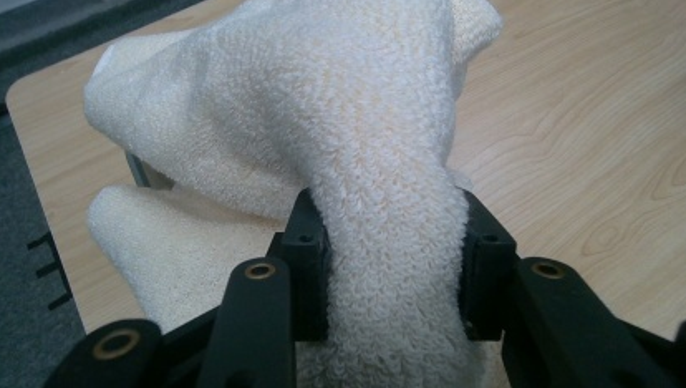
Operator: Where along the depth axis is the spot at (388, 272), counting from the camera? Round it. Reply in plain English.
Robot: I'd estimate 8 cm.
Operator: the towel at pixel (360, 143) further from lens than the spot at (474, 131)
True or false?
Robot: False
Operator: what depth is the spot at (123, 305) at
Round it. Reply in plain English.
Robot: The depth is 31 cm.
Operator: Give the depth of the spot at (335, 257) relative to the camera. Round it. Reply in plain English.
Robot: The camera is 9 cm from the spot at (335, 257).
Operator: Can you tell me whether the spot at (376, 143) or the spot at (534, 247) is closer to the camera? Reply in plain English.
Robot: The spot at (376, 143) is closer to the camera.
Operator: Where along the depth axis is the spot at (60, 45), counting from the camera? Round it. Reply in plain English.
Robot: That's 112 cm.
